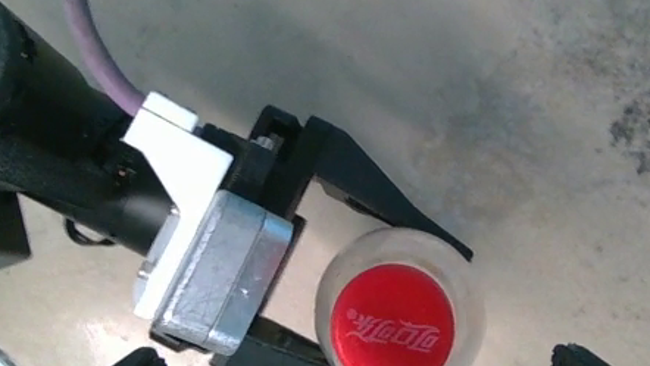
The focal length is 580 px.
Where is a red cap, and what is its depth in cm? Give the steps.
Location: (394, 316)
Opposite edges: (331, 327), (453, 327)
Apparent span = 453 - 331 = 122 px
Actual span ≈ 2.8 cm
Distance from the camera = focal length × actual span / apparent span = 580 × 2.8 / 122 = 13.3 cm
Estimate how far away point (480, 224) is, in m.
0.380
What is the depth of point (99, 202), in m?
0.226
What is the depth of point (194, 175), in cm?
16.4
